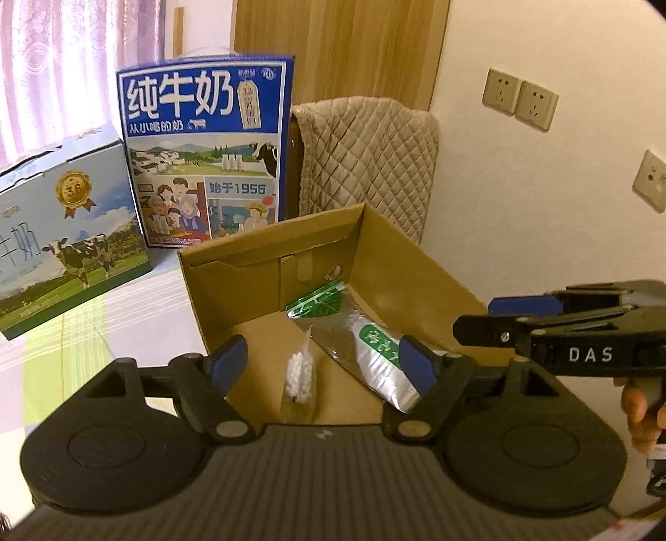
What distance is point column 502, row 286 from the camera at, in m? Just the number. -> 0.679
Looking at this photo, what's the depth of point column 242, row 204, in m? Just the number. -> 0.403
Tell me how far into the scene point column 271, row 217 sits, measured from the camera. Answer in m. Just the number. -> 0.419
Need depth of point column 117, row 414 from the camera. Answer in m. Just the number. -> 0.055
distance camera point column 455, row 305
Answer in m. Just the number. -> 0.270
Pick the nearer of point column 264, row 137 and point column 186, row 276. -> point column 186, row 276
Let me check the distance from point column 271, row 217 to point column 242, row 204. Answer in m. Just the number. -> 0.044
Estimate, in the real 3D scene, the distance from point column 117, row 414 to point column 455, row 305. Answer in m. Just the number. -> 0.275
